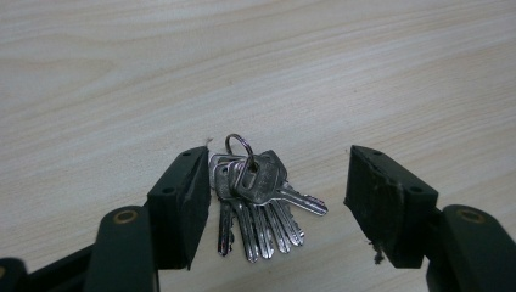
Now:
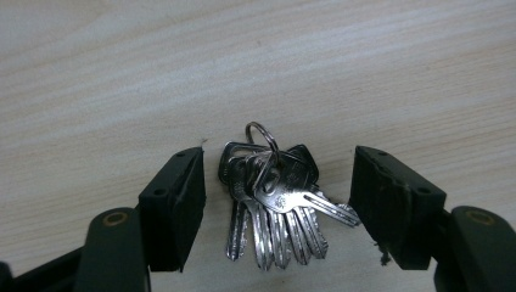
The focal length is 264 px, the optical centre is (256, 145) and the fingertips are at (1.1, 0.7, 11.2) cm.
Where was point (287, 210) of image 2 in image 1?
[264, 203]
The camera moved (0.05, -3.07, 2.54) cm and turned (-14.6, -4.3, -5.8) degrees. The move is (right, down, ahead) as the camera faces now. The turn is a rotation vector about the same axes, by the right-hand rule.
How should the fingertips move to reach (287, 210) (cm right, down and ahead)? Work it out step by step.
In image 1: (264, 203)
Lens distortion: small
Corrected for the turn = (264, 203) rotated by (14.6, 4.3, 5.8) degrees = (281, 136)
Shift in y = 136 - 210 = -74 px
Pixels from centre = 136 - 145 = -9 px
Depth = (focal length * move down - pixels from centre * move ahead) / shift = (264 * (-3.07) - (-9) * 2.54) / (-74) = (-810.48 - (-22.86)) / (-74) = -787.62 / (-74) = 10.6 cm
Right of the camera = (x - centre x) * depth / focal length = (287 - 256) * 10.6 / 264 = 1.2 cm
Down from the camera = (y - centre y) * depth / focal length = (210 - 145) * 10.6 / 264 = 2.6 cm
Offset = (right, down, depth) - fingertips = (1.2, 2.6, 10.6) - (1.1, 0.7, 11.2) = (0.1, 1.9, -0.6) cm
If I closed now, would that point be between the fingertips? maybe
